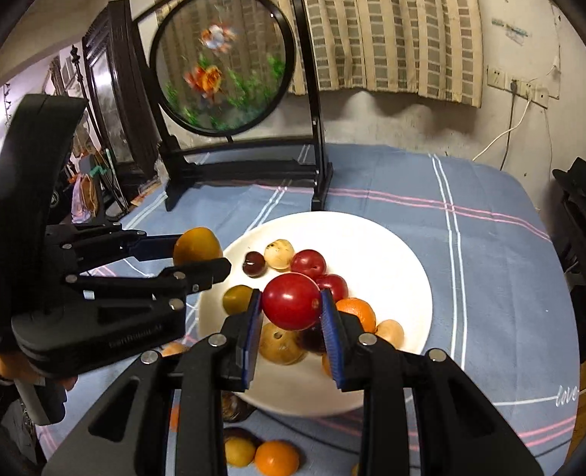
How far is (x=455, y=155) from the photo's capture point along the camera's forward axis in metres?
0.80

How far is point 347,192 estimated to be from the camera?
15.67 inches

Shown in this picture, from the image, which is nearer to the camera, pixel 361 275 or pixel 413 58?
pixel 361 275

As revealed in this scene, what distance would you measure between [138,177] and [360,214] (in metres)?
1.63

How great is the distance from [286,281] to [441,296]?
0.21 meters

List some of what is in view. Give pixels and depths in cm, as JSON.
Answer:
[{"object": "round red fruit", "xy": [291, 303], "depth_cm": 10.4}]

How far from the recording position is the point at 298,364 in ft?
0.68

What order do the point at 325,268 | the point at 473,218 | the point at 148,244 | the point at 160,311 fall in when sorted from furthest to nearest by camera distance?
the point at 473,218 → the point at 325,268 → the point at 148,244 → the point at 160,311

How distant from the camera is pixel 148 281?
0.09m

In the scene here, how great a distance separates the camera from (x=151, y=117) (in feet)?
4.00

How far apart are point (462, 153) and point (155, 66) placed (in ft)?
3.65

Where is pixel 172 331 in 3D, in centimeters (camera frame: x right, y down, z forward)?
(-5.0, 3.9, 8.3)

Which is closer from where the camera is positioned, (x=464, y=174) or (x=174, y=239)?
(x=174, y=239)

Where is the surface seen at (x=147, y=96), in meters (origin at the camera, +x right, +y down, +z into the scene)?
(-0.311, -0.302, 0.360)

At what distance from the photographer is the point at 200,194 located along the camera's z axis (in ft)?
1.61

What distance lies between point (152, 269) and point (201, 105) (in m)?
0.31

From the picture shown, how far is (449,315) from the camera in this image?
20.5 cm

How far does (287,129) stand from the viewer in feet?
3.38
